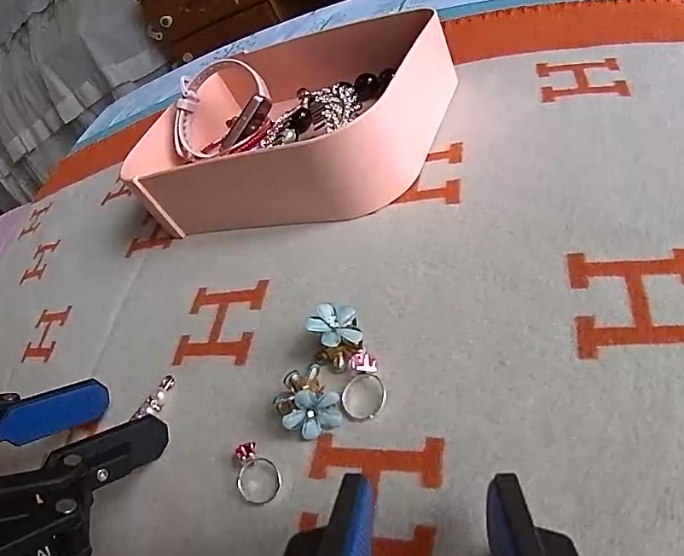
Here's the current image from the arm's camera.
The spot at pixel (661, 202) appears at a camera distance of 17.2 cm.
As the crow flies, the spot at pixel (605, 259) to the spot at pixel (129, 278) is 26.1 cm.
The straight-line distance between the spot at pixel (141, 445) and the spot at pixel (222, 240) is 12.3 cm.
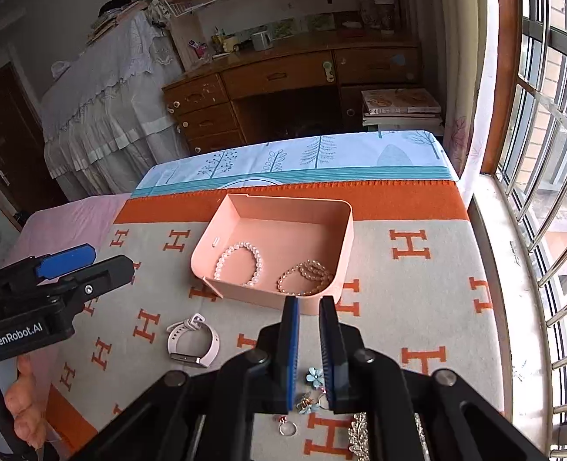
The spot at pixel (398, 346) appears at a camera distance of 22.4 cm.
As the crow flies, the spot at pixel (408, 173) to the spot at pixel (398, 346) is 26.1 cm.
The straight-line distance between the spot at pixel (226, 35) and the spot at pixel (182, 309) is 159.6 cm.
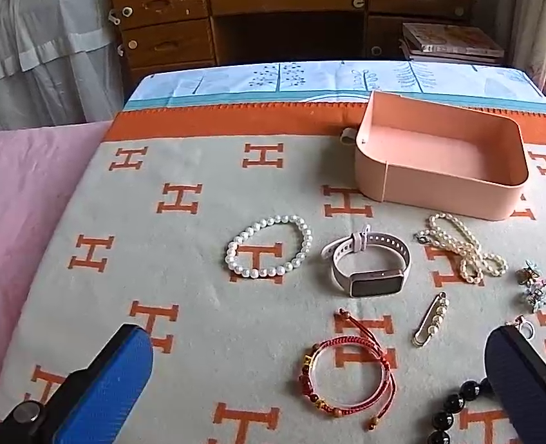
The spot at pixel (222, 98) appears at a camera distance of 54.7 cm.
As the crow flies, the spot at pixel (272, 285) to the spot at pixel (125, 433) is 17.1 cm.
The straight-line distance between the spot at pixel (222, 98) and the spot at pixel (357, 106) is 19.2 cm.
